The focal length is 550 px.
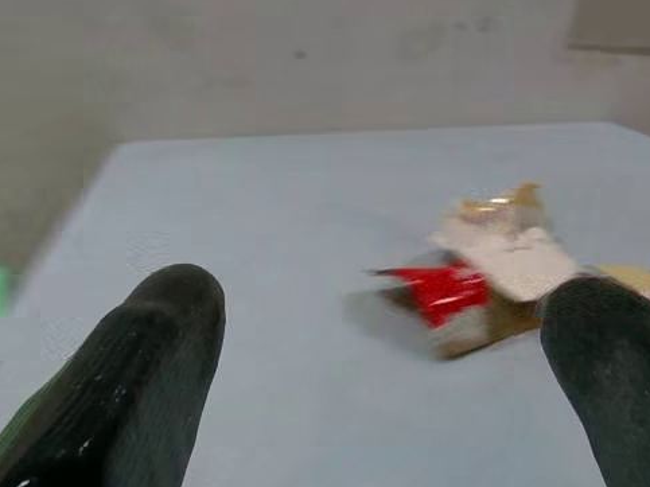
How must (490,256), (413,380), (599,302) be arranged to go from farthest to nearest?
(490,256) → (413,380) → (599,302)

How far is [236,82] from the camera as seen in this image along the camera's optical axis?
85.5 cm

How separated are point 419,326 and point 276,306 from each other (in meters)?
0.09

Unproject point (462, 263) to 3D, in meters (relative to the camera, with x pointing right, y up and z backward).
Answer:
(0.089, -0.013, -0.348)

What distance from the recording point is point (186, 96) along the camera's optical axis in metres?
0.86

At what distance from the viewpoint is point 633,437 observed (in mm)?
74

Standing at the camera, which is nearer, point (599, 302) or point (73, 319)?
point (599, 302)

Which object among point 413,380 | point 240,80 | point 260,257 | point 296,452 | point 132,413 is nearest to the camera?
point 132,413

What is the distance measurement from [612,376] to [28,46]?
961 mm

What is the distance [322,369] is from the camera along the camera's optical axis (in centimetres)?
29.7

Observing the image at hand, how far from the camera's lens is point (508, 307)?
0.33m

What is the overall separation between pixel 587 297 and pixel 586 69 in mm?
950

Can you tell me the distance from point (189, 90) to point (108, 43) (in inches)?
5.38

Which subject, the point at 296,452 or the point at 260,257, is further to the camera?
the point at 260,257

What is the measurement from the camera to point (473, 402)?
27.1cm

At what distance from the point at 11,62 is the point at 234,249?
2.083 ft

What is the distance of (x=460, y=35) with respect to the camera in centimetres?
85.8

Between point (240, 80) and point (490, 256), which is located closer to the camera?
point (490, 256)

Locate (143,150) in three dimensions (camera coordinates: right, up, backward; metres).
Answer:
(-0.273, 0.141, -0.836)

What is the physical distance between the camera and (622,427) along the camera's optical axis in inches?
3.01

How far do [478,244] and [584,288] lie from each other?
0.887ft

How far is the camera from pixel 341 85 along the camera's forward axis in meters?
0.86

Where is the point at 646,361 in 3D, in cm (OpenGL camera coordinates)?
(4.3, -1.6, -7.1)
